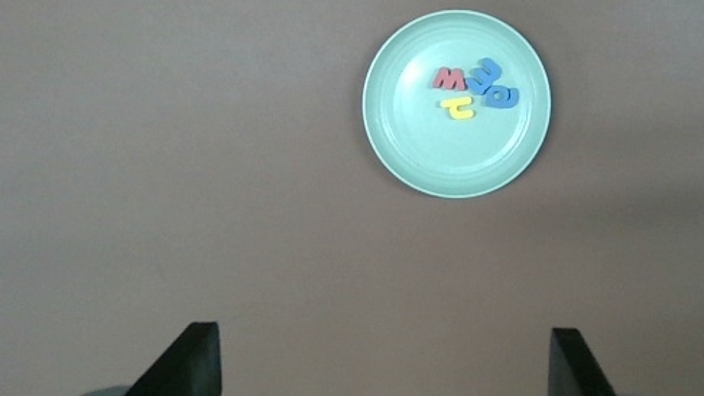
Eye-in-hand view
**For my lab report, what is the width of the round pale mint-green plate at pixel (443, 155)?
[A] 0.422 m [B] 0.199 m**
[B]

